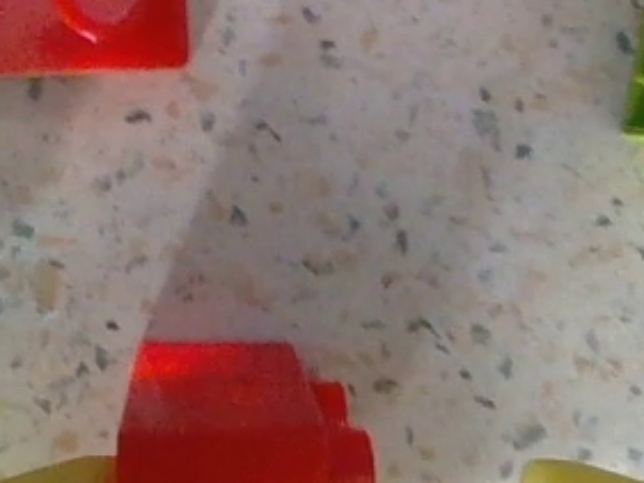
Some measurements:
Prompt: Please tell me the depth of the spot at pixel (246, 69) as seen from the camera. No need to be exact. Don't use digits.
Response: one hundred seven millimetres

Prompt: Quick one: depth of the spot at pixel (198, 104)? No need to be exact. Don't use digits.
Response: one hundred seven millimetres

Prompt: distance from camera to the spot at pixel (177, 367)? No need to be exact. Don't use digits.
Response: one hundred one millimetres

